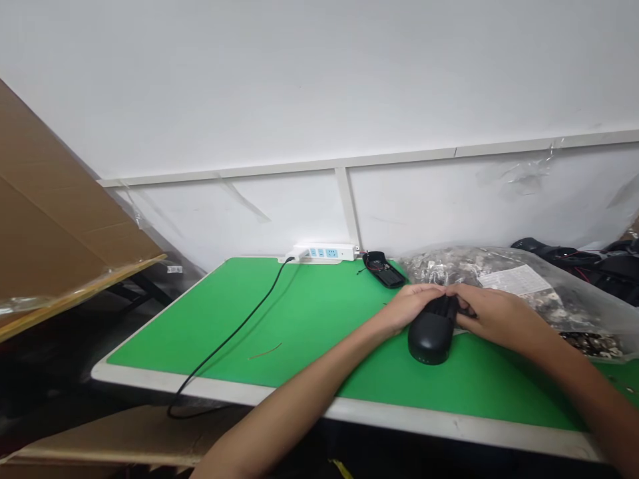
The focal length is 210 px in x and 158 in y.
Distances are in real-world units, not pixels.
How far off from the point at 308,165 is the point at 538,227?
55.9 centimetres

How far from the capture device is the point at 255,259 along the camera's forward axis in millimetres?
685

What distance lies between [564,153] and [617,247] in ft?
0.88

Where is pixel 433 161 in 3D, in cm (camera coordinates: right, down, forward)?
(22.5, -20.5, 37.7)

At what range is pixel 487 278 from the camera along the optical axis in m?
0.33

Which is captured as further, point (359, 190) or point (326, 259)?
point (326, 259)

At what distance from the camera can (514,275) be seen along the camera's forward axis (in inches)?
12.36

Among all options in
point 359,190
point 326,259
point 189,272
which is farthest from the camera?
point 189,272

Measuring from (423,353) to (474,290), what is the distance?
0.452 ft

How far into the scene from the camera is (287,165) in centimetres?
46.8

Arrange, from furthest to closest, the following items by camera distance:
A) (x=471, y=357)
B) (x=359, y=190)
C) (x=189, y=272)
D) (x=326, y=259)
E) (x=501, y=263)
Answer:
1. (x=189, y=272)
2. (x=326, y=259)
3. (x=359, y=190)
4. (x=501, y=263)
5. (x=471, y=357)

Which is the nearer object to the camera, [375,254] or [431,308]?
[431,308]

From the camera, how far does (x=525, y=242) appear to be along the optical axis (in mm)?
421

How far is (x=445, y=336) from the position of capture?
0.27 meters

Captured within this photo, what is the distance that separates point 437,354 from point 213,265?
83.2 cm

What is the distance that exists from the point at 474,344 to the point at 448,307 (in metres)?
0.09

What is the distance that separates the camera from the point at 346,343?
0.30 m

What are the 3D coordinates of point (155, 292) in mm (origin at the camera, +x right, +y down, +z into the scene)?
(-684, 303, 1056)

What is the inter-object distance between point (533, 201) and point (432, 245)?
9.76 inches

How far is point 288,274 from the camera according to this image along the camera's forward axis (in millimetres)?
592

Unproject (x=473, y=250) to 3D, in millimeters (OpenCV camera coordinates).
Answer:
(320, 31, 385)

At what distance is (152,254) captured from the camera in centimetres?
80.8

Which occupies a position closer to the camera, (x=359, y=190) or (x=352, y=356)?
(x=352, y=356)
